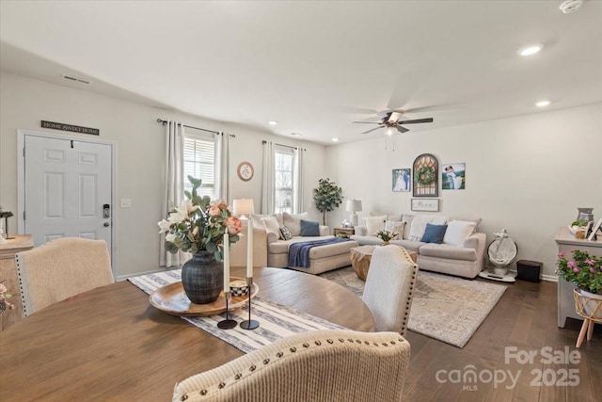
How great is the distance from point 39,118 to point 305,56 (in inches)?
130

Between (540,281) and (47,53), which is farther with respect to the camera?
(540,281)

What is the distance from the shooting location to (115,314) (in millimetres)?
1165

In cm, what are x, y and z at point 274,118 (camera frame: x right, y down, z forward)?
(-47, -145, 493)

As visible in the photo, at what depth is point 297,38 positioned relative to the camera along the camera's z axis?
2467 millimetres

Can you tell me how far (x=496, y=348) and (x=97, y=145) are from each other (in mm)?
5074

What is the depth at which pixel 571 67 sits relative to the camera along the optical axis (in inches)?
116

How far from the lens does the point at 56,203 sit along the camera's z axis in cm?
356

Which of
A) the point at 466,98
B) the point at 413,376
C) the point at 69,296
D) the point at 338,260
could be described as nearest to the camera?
the point at 69,296

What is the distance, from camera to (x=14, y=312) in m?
2.30

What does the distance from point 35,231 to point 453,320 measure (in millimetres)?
4884

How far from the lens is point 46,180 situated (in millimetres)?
3484

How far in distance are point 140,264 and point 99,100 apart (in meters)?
2.39

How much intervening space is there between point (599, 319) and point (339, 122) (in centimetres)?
417

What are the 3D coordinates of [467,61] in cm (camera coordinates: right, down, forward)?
(168, -141, 285)

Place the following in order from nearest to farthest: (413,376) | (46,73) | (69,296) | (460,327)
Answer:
(69,296)
(413,376)
(460,327)
(46,73)

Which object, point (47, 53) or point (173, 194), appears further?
point (173, 194)

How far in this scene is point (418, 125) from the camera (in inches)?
213

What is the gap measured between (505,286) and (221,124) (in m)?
5.28

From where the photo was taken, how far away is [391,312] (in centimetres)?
122

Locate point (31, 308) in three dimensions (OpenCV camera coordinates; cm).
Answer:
(-131, 52, 137)

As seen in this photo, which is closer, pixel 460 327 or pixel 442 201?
pixel 460 327

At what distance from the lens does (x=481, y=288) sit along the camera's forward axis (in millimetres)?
3859
